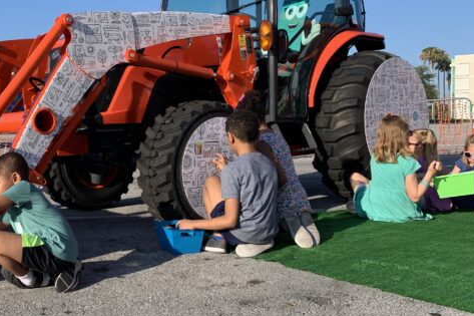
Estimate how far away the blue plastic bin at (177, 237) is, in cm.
430.1
